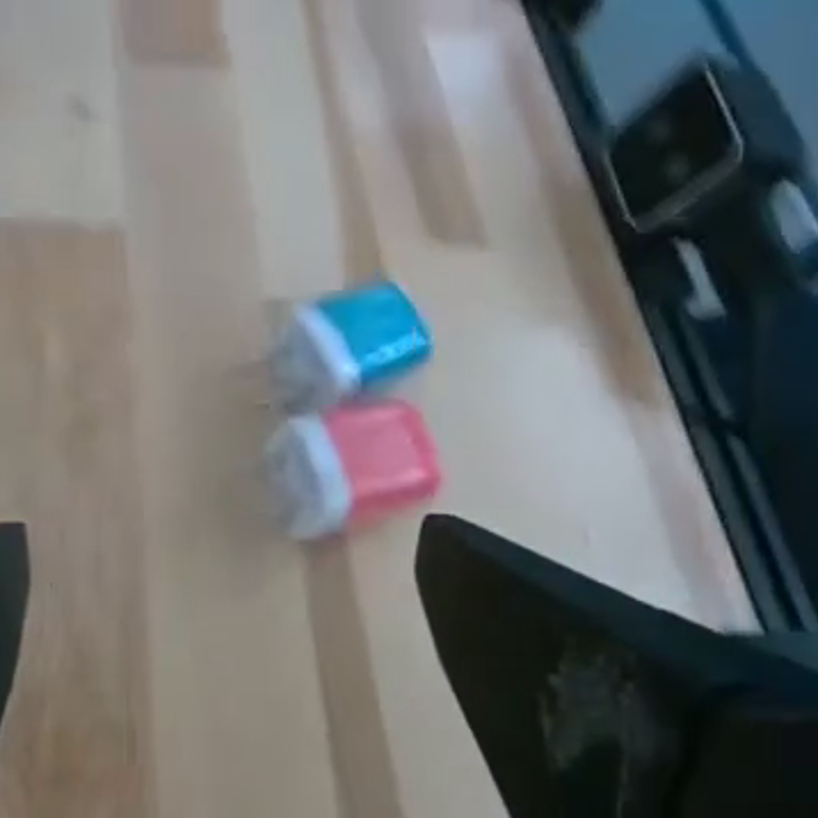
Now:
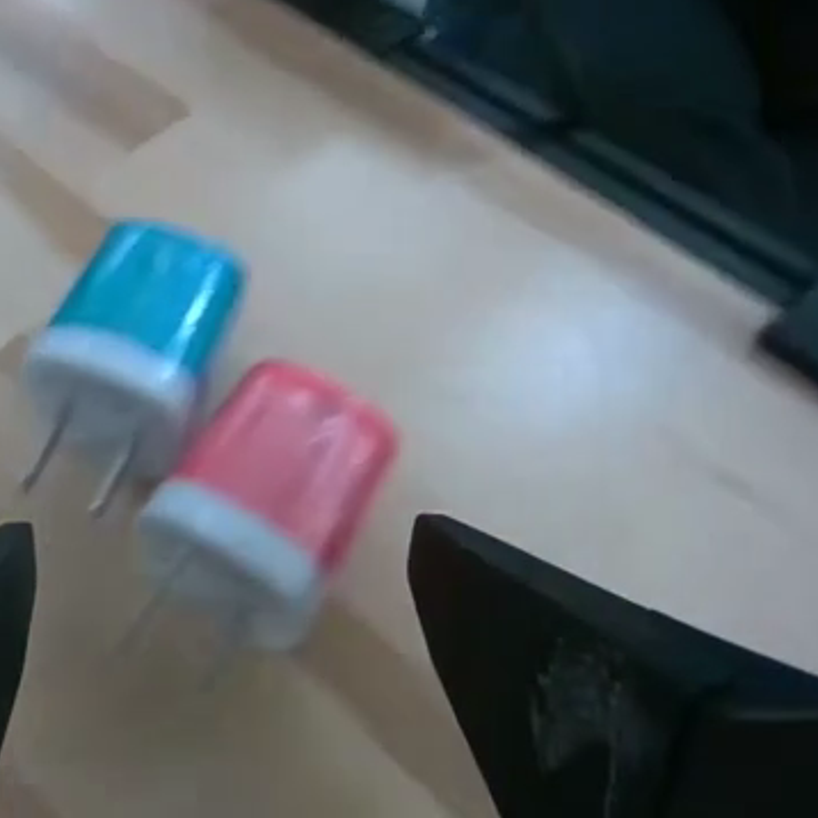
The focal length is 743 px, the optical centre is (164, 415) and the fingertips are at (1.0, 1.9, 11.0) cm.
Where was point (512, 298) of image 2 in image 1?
[588, 493]
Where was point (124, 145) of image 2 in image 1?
[430, 236]
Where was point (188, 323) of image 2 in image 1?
[378, 353]
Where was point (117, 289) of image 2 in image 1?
[358, 311]
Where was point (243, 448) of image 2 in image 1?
[360, 433]
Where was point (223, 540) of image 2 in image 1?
[317, 461]
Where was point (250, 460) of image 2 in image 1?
[358, 440]
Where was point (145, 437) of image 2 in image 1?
[316, 391]
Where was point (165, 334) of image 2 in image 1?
[363, 351]
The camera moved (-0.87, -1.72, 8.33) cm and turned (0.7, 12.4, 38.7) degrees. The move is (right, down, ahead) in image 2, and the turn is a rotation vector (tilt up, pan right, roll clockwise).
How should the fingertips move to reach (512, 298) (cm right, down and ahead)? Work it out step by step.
In image 1: (588, 493)
Lens distortion: small
With the camera's turn undone = (588, 493) rotated by (-0.7, -12.4, -38.7) degrees = (369, 287)
Parallax in x = 369 - 512 = -143 px
Pixels from centre = 369 - 164 = 205 px
Depth = (focal length · move right - pixels from centre · move ahead) / parallax = (743 · (-0.87) - 205 · 8.33) / (-143) = (-646.41 - 1707.65) / (-143) = -2354.06 / (-143) = 16.5 cm
Right of the camera = (x - centre x) · depth / focal length = (512 - 164) · 16.5 / 743 = 7.7 cm
Down from the camera = (y - centre y) · depth / focal length = (298 - 415) · 16.5 / 743 = -2.6 cm
Offset = (right, down, depth) - fingertips = (7.7, -2.6, 16.5) - (1.0, 1.9, 11.0) = (6.7, -4.5, 5.5) cm
Between the fingers? no
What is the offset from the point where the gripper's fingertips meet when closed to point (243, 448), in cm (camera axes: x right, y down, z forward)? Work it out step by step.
In image 1: (360, 433)
Lens distortion: small
With the camera's turn undone = (360, 433) rotated by (-0.7, -12.4, -38.7) degrees = (179, 370)
Parallax in y = 370 - 448 = -78 px
Pixels from centre = 370 - 415 = -45 px
Depth = (focal length · move down - pixels from centre · move ahead) / parallax = (743 · (-1.72) - (-45) · 8.33) / (-78) = (-1277.96 - (-374.85)) / (-78) = -903.11 / (-78) = 11.6 cm
Right of the camera = (x - centre x) · depth / focal length = (243 - 164) · 11.6 / 743 = 1.2 cm
Down from the camera = (y - centre y) · depth / focal length = (448 - 415) · 11.6 / 743 = 0.5 cm
Offset = (right, down, depth) - fingertips = (1.2, 0.5, 11.6) - (1.0, 1.9, 11.0) = (0.2, -1.4, 0.6) cm
Between the fingers? maybe
